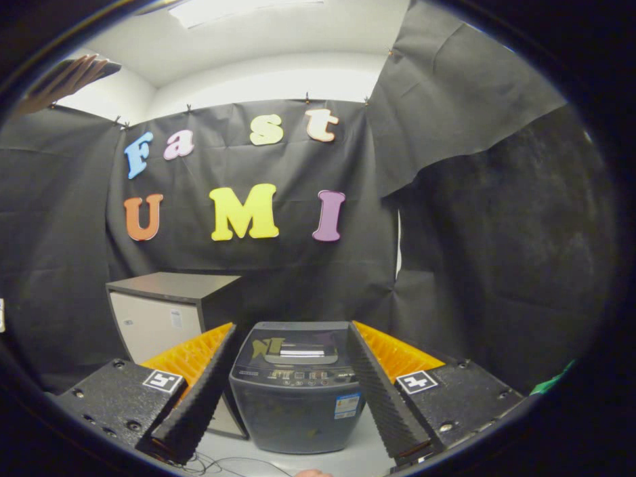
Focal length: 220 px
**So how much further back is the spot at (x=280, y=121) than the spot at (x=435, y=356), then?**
Approx. 40.8 centimetres.

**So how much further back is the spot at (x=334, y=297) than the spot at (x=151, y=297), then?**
Approx. 70.8 centimetres.

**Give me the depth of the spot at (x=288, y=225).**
Approx. 109.0 centimetres.

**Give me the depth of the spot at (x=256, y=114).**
Approx. 107.3 centimetres.

